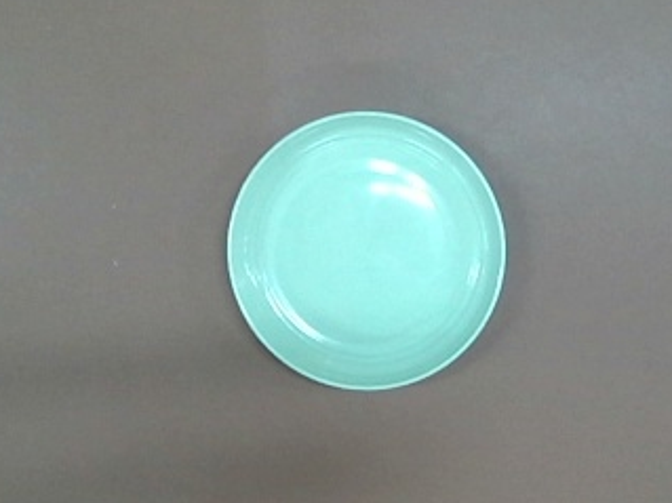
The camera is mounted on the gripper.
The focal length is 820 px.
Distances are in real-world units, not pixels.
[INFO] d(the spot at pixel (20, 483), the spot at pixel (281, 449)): 208mm
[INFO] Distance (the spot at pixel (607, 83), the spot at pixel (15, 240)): 450mm
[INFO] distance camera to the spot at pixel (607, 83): 588mm
